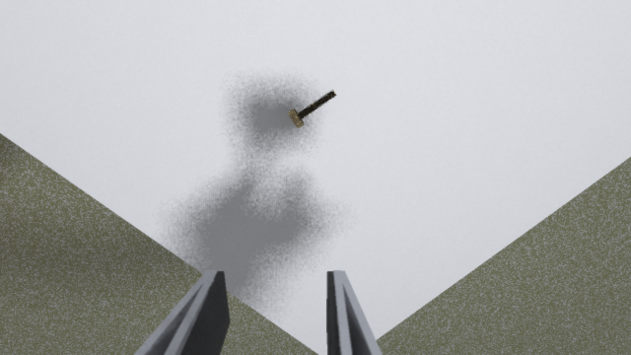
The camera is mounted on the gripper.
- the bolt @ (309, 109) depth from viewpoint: 31.5 centimetres.
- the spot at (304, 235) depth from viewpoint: 38.2 centimetres.
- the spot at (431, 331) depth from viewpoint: 137.6 centimetres.
